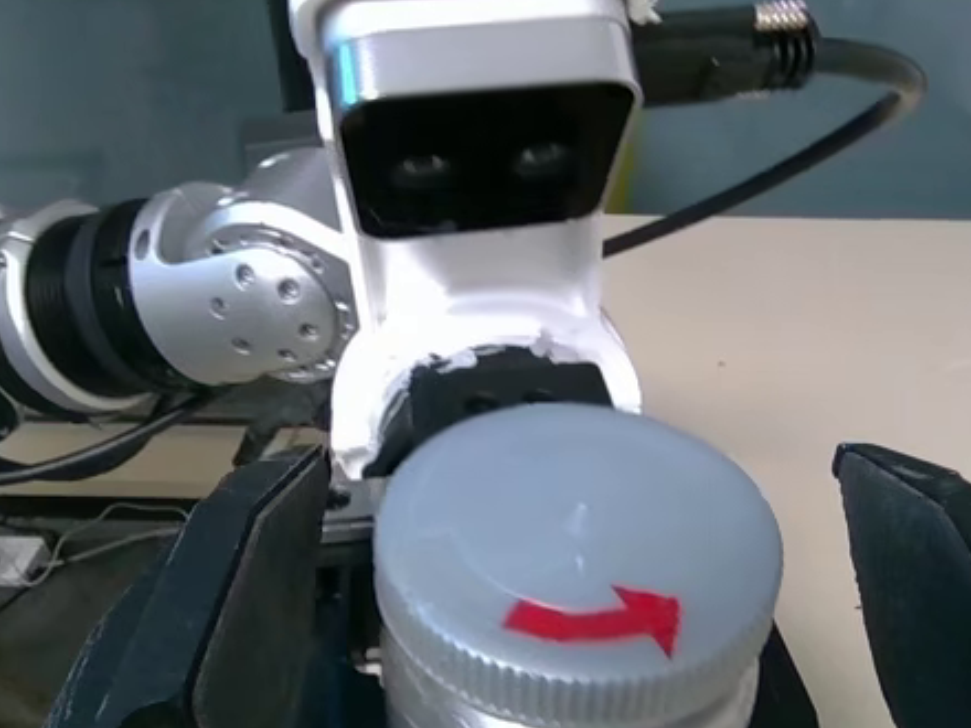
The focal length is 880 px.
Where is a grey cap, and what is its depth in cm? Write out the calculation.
Pixel: (579, 563)
Endpoints: (376, 568), (780, 568)
Size in the image = 780 − 376 = 404 px
True size ≈ 5.1 cm
Distance = focal length × true size / size in the image = 880 × 5.1 / 404 = 11.1 cm
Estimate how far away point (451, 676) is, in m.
0.10
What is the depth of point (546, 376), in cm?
18.1
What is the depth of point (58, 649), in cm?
122.6
